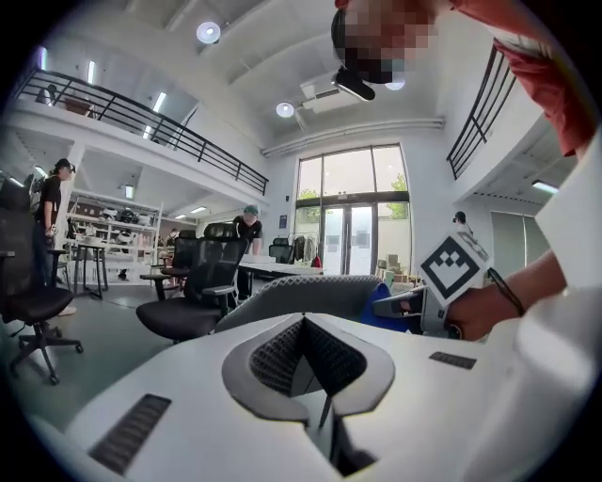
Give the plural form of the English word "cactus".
Cacti or cactuses
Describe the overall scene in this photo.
A fisheye view shows a bright, high-ceilinged workspace with black office chairs, shelving and upper walkways with black railings. Several people are around the room, and one leans in close at the upper right. A gripper with dark, ridged fingers is in the foreground.
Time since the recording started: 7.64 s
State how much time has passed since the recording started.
7.64 seconds have passed since the recording started.
Please identify which of the spot at pixel (204, 233) and the cloth seen at (373, 316) is nearest the camera.
cloth seen at (373, 316)
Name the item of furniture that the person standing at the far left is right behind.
A black office chair
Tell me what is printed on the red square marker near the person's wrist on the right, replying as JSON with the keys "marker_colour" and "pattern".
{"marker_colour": "black and white, not red", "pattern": "white blocks on a black square with a white border"}
